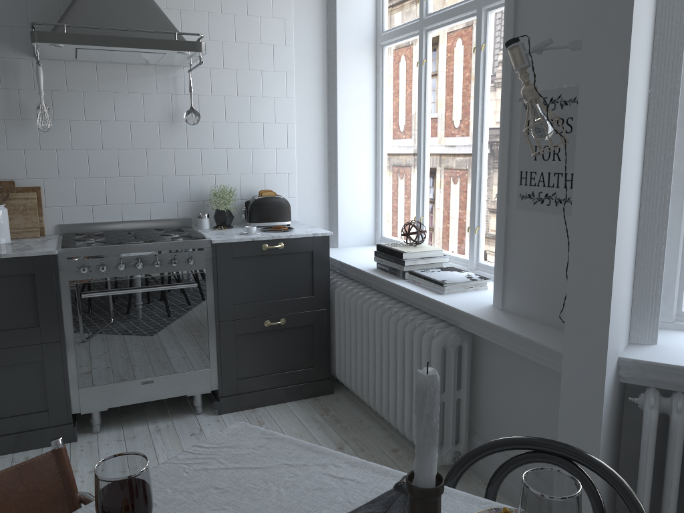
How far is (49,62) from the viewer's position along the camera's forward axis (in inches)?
133

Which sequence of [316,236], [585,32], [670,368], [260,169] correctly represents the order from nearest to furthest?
[585,32] < [670,368] < [316,236] < [260,169]

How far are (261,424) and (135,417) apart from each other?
0.75 meters

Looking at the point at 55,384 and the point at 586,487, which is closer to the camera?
the point at 586,487

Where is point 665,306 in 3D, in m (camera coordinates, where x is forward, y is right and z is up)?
(2.26, 1.23, -0.19)

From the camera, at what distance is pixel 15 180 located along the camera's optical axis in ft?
11.1

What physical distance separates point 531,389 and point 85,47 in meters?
2.68

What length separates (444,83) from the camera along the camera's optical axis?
344 cm

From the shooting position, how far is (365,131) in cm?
414

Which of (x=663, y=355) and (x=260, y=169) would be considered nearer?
(x=663, y=355)

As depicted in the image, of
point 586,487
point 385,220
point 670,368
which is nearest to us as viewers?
point 586,487

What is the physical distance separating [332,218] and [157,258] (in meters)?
1.40

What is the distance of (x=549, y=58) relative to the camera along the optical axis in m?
2.21

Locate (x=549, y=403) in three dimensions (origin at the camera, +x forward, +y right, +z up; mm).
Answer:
(2354, 824, -583)

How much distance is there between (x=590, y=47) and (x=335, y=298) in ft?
7.34

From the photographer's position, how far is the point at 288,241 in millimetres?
3473

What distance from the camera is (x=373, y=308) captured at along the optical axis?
320cm

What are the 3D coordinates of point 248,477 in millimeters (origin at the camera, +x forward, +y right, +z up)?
(1248, -196, -465)

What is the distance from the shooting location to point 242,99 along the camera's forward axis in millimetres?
3842

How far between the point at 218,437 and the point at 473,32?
2.59m

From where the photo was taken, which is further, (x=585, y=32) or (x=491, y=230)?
(x=491, y=230)

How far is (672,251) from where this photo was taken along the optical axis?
2.22 metres

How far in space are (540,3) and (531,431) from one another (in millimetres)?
1696
